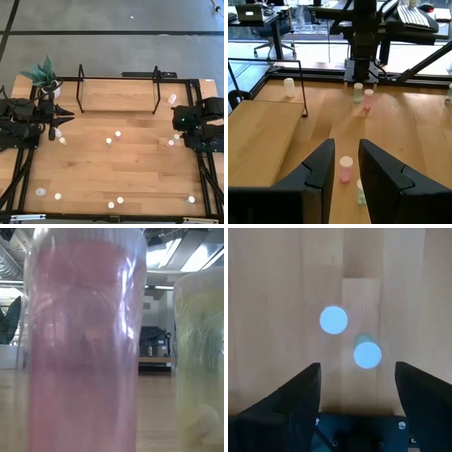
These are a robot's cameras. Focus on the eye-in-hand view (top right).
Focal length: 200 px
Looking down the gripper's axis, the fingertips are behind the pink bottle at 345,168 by 0.24 m.
